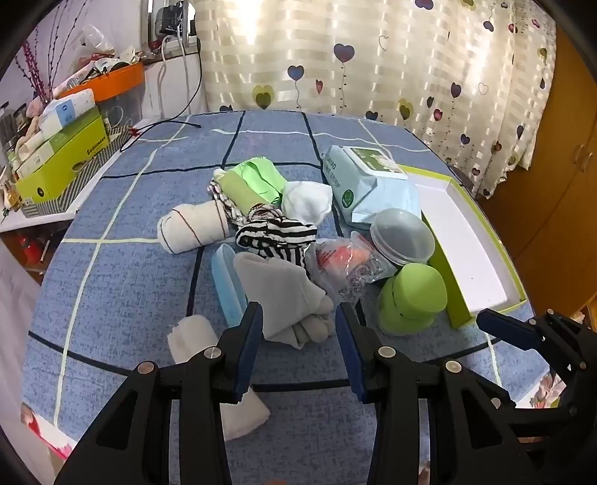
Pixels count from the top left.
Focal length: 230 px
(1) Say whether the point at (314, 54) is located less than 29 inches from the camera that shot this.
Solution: Yes
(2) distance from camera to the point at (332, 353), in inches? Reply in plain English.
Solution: The range from the camera to the point at (332, 353) is 7.3 inches.
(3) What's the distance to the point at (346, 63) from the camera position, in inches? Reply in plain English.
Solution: The z-distance from the camera to the point at (346, 63) is 20.1 inches.
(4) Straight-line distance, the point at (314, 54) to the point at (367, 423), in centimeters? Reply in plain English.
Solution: The distance separating the point at (314, 54) and the point at (367, 423) is roughly 76.6 centimeters.
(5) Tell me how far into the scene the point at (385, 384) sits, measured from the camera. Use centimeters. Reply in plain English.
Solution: From the lens, the point at (385, 384) is about 6.6 centimeters away.
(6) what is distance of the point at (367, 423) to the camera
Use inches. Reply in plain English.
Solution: Looking through the camera, the point at (367, 423) is about 5.7 inches away.
